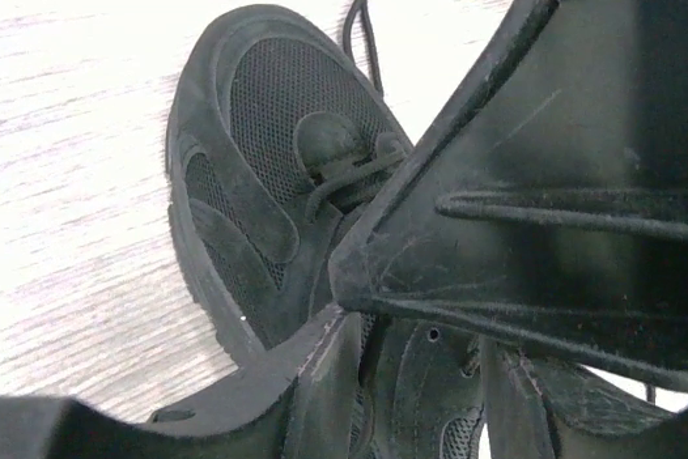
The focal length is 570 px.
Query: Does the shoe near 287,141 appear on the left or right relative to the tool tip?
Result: left
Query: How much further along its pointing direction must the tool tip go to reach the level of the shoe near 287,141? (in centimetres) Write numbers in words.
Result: eight centimetres
